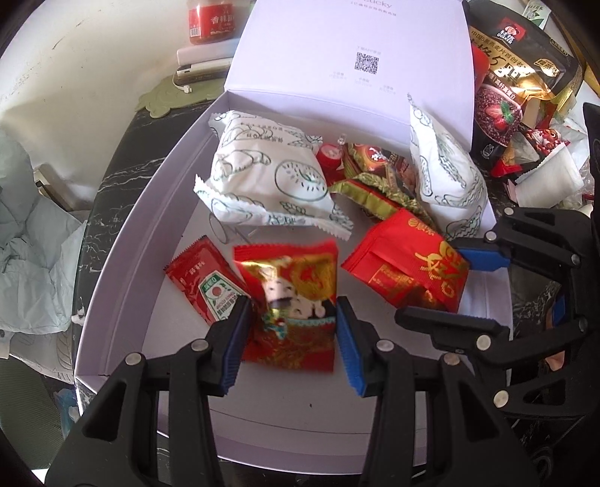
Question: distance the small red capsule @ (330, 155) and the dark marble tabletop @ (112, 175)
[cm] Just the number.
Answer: 22.0

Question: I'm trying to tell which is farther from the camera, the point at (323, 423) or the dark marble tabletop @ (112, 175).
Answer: dark marble tabletop @ (112, 175)

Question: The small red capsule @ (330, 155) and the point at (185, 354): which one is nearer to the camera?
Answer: point at (185, 354)

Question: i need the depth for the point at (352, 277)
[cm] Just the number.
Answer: 14.8

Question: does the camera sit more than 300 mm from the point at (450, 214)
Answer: no

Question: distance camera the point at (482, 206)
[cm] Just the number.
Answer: 12.1

